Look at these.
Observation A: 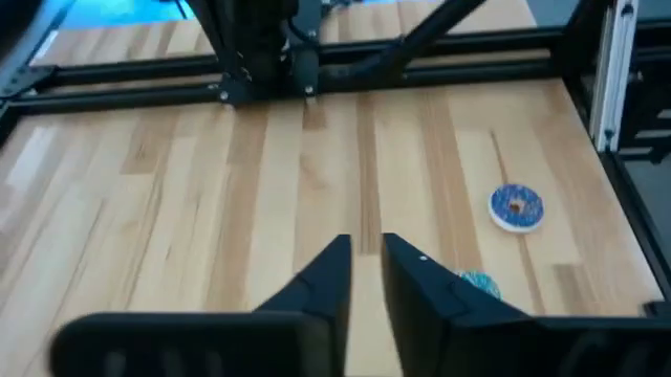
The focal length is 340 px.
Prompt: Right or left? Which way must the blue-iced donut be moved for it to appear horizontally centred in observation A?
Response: Left.

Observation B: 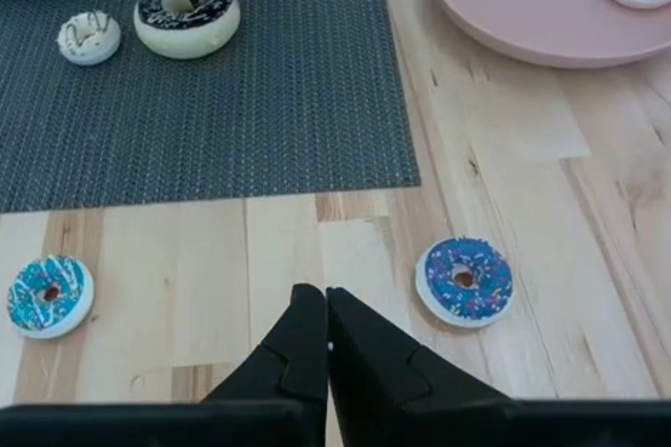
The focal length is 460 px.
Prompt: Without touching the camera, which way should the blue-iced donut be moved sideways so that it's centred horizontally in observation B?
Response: Left.

